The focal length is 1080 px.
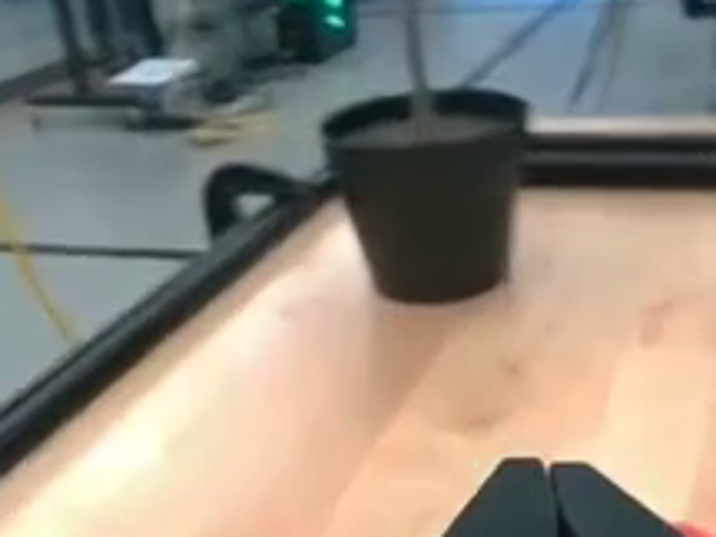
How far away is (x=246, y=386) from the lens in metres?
0.549

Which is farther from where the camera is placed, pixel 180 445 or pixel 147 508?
pixel 180 445

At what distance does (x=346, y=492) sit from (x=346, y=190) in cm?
20.7

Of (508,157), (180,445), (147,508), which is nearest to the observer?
(147,508)

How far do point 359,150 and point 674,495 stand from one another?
25.4 cm

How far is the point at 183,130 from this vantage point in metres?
4.507

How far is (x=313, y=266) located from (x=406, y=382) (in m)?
0.173

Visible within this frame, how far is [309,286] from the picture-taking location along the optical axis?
0.657 m

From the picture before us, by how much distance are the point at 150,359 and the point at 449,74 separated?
12.426 feet

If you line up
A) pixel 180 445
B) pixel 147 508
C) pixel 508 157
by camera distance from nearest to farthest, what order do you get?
pixel 147 508 → pixel 180 445 → pixel 508 157

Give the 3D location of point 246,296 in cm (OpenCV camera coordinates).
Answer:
(-6.5, 1.8, 65.4)

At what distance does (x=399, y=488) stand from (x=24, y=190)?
12.438 feet

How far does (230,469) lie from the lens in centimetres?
47.9

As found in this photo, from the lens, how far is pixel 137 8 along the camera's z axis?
5.346 metres

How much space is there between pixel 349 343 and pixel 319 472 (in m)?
0.123

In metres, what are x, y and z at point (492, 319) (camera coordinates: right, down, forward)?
(0.074, 0.028, 0.580)

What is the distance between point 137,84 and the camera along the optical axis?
4.903 meters

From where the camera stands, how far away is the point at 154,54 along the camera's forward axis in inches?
211.38

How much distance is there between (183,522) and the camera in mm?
444

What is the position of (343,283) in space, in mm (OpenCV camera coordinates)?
(-7, 10, 656)

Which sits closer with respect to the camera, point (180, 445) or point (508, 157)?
point (180, 445)

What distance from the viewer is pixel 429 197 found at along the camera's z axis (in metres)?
0.575
